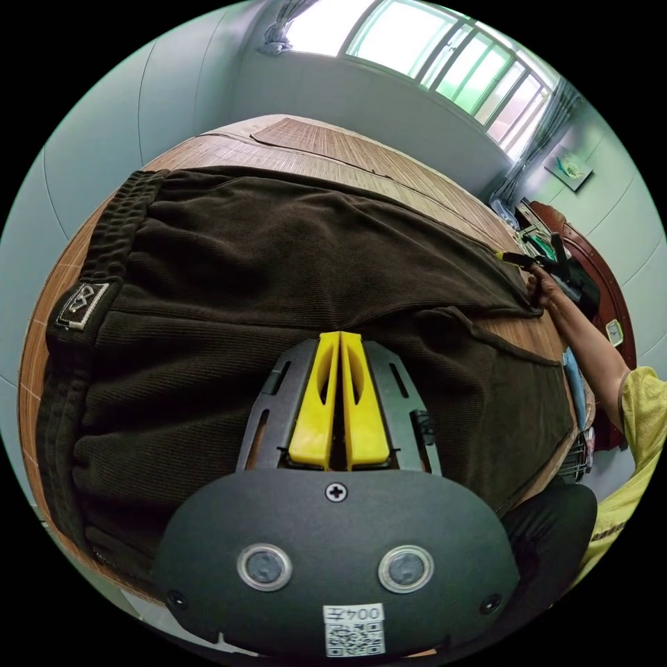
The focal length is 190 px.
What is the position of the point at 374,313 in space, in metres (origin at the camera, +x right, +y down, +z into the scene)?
(0.032, -0.023, 0.163)

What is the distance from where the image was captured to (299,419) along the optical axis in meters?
0.073

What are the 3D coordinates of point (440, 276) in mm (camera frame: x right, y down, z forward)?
(131, -79, 218)

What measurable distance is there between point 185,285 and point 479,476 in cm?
32.7

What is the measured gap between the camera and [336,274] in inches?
6.95

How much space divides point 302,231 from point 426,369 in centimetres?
18.3

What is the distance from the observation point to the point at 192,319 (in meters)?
0.115

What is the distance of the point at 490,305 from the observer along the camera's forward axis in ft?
0.782

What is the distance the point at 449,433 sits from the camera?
142 millimetres

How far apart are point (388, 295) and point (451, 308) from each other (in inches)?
2.79

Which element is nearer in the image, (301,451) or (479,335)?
(301,451)

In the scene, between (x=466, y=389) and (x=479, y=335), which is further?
(x=479, y=335)

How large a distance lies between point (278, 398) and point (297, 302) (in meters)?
0.091

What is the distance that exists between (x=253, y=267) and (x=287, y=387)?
0.373ft

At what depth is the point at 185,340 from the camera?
100mm

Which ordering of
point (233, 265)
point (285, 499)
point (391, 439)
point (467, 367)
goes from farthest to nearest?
1. point (467, 367)
2. point (233, 265)
3. point (391, 439)
4. point (285, 499)

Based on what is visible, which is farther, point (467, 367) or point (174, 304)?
point (467, 367)

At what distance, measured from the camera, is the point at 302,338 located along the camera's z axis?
0.435 feet

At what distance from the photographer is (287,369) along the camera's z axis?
3.85 inches

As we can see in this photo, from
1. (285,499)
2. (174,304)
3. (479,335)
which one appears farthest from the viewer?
(479,335)

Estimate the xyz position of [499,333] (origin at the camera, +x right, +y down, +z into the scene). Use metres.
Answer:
(0.272, -0.010, 0.257)

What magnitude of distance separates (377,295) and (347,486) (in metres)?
0.158

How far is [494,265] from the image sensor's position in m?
0.381
